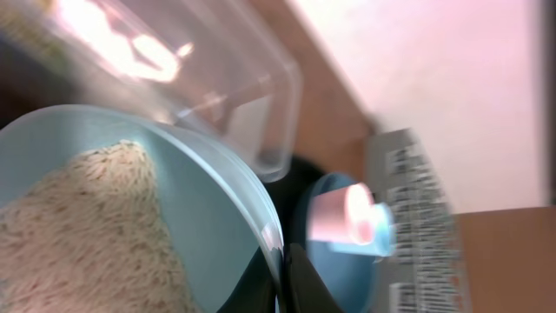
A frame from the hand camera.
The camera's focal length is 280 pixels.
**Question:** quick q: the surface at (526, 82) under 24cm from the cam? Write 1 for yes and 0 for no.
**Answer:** 0

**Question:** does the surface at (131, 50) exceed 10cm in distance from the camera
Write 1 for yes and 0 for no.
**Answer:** 1

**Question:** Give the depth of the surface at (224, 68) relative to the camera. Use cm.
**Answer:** 34.5cm

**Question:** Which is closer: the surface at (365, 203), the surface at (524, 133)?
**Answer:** the surface at (365, 203)

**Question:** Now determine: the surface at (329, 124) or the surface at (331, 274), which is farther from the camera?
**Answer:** the surface at (329, 124)

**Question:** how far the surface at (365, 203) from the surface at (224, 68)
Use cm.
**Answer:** 26.0cm

